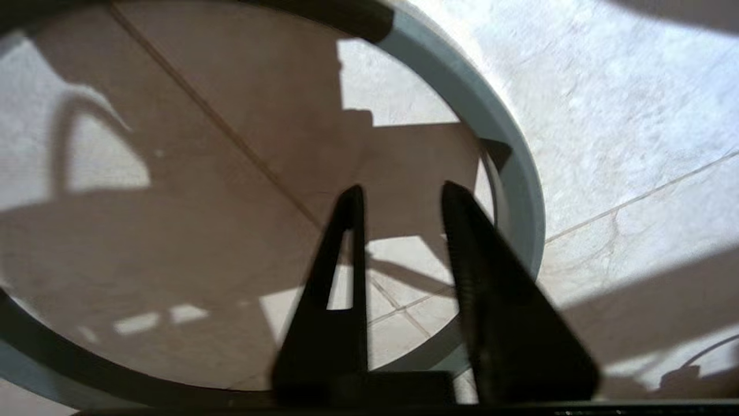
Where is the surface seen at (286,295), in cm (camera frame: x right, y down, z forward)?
(-4.7, 4.8, 21.4)

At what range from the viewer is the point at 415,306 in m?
0.229

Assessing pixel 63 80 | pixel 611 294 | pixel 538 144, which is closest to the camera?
pixel 63 80

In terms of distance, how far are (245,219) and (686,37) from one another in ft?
0.707

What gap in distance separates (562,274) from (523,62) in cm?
14.3

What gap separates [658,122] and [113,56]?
0.803ft

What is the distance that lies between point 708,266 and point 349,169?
244mm

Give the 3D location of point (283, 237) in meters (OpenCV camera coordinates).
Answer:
(-0.044, 0.013, 0.192)

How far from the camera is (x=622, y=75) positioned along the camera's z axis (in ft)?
0.551

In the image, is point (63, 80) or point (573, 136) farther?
point (573, 136)

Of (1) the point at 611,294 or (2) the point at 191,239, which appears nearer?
(2) the point at 191,239

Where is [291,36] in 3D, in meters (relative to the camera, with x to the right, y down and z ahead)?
(-0.030, -0.067, 0.143)

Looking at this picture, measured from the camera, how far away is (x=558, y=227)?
0.217 meters

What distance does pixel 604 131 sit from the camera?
18.4 cm

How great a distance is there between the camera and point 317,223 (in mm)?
189

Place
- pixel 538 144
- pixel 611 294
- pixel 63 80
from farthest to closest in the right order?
pixel 611 294, pixel 538 144, pixel 63 80

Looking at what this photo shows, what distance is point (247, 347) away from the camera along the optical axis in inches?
9.31

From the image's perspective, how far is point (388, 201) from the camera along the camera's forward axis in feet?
0.611

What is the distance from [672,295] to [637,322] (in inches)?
1.16

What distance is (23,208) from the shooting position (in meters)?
0.171

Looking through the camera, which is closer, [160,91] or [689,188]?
[160,91]

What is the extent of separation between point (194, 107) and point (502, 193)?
14.0 centimetres

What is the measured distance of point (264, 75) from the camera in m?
0.150
